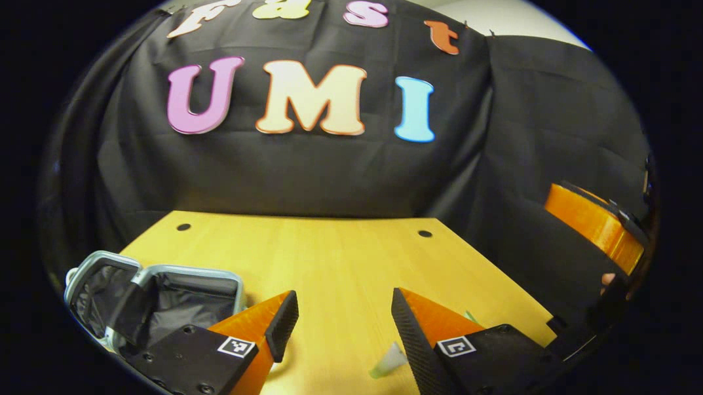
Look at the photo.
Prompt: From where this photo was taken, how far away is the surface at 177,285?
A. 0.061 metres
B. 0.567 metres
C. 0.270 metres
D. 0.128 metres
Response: C

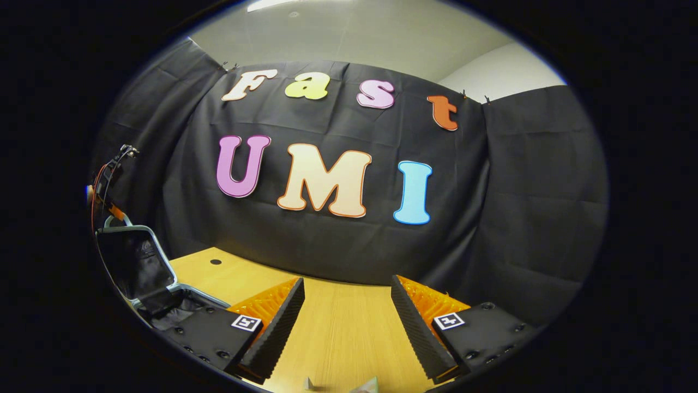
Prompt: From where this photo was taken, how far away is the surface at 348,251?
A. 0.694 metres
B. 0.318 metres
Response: A

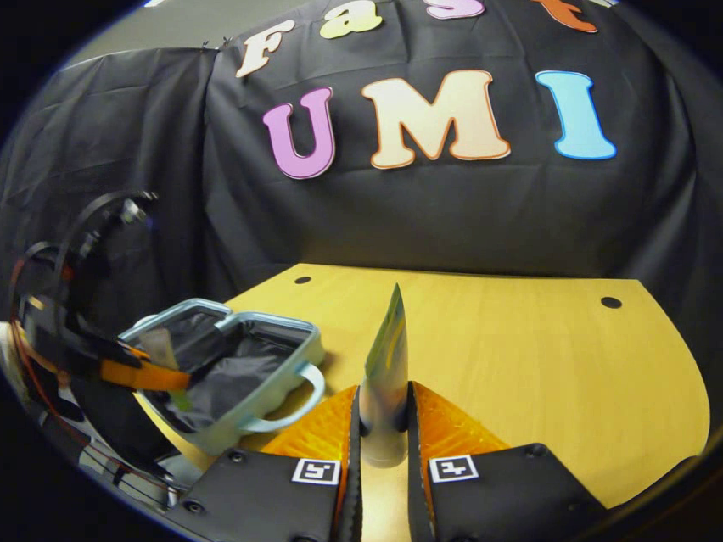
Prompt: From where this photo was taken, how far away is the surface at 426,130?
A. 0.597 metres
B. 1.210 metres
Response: A

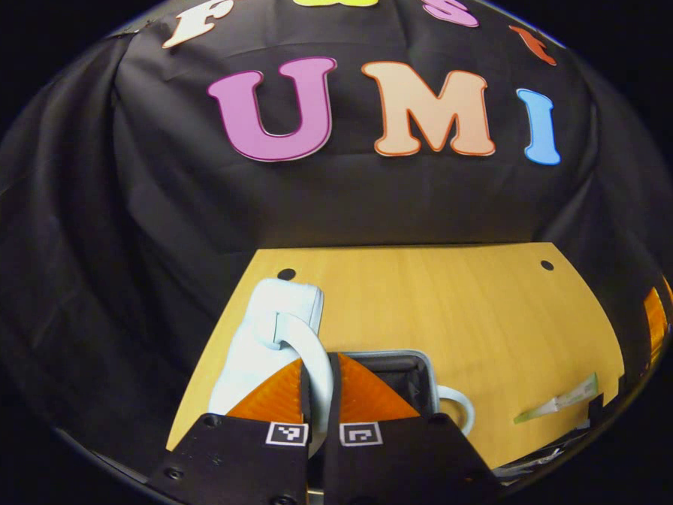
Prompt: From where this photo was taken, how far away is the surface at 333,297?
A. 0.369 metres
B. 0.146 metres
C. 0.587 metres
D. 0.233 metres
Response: C

